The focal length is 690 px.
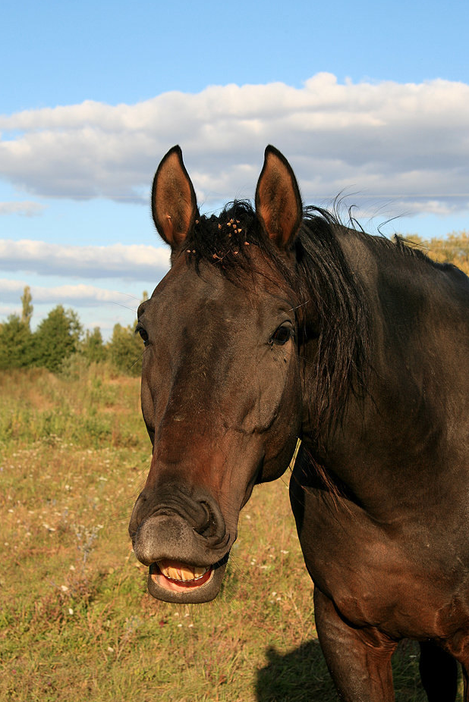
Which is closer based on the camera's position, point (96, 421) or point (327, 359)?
point (327, 359)

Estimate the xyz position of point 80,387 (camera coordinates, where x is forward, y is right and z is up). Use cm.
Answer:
(1734, -385, -92)

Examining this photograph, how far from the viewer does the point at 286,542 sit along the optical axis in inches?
266

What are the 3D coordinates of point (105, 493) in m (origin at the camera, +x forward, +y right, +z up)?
(8.45, -1.58, -1.73)

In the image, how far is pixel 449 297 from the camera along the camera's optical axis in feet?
10.3

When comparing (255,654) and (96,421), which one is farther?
(96,421)

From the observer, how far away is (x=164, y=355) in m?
2.24

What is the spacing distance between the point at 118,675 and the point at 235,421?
3314mm

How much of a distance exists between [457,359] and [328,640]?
1.40m

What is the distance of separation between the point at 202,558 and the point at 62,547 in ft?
17.0

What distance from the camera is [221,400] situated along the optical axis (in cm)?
208

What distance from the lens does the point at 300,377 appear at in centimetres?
249

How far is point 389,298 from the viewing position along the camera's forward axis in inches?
113

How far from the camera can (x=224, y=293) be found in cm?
225

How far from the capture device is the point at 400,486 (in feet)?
9.23

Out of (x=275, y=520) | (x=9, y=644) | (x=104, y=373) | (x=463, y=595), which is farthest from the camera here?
(x=104, y=373)

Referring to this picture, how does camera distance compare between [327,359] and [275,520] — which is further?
[275,520]

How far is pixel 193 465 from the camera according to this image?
1955 mm

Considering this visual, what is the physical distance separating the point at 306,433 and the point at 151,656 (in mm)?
3025

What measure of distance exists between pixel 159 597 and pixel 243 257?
1112 millimetres

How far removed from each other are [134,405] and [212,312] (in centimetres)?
1343

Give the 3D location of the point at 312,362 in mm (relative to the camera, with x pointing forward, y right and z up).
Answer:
(2562, 289, -43)

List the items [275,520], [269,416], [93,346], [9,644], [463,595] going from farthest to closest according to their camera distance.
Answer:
[93,346] > [275,520] > [9,644] > [463,595] > [269,416]
